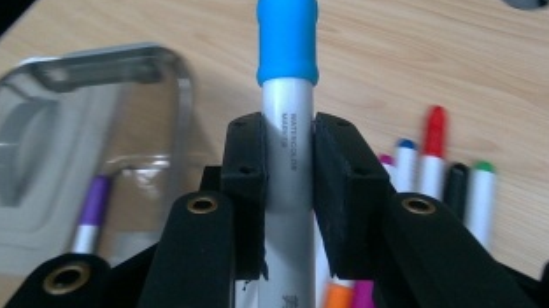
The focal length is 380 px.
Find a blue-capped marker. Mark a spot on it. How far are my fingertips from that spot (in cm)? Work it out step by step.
Where the fingertips would meet: pixel (280, 151), depth ≈ 11.2 cm
Blue-capped marker: pixel (288, 51), depth ≈ 9.7 cm
Ahead = object depth − fingertip depth = 9.7 − 11.2 = -1.5 cm
Right of the fingertips ≈ 0.1 cm
Down from the fingertips ≈ -2.6 cm
Distance = √(ahead² + right² + down²) = √((-1.5)² + 0.1² + (-2.6)²) = 3.0 cm
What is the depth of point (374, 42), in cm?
36.3
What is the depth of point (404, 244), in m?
0.062
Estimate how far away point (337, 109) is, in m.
0.341
